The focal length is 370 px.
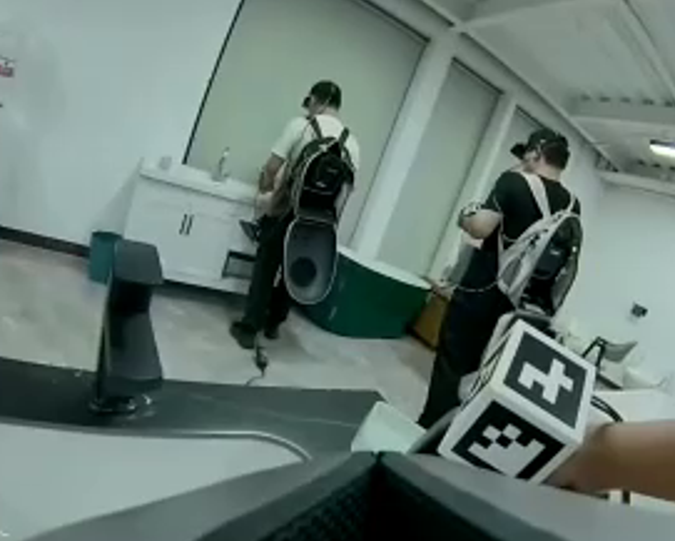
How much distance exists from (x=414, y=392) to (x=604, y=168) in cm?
404.8

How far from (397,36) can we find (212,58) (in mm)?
1555

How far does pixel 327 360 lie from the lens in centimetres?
235.4

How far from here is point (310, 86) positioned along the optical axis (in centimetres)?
278.4

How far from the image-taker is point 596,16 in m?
2.006

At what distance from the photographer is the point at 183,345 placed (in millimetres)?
1934

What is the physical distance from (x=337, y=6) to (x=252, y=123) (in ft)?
3.849

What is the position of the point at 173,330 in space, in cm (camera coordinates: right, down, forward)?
(-92.4, 33.3, 202.1)

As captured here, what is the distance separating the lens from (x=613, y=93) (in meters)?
2.849

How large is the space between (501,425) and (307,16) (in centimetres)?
317.4

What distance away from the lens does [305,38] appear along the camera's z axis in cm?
264.3

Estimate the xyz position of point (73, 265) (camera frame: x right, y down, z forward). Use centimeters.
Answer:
(-176.6, -3.5, 226.1)

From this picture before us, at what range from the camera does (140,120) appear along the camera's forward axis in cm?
233.7

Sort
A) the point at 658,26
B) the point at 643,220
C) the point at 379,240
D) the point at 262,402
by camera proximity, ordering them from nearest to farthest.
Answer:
the point at 262,402 → the point at 658,26 → the point at 379,240 → the point at 643,220

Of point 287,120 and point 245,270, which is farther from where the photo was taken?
point 287,120

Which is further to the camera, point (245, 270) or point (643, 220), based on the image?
point (643, 220)

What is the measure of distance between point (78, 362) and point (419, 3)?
346.9 cm

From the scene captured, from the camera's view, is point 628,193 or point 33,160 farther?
point 628,193

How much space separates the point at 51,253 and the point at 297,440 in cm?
268.2

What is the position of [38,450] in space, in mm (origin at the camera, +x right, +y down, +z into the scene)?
(-302, 177, 304)

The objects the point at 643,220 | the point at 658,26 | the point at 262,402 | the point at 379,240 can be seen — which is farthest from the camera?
the point at 643,220

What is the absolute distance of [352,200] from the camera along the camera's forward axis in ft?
10.675

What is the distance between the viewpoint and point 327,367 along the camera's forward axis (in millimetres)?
2278
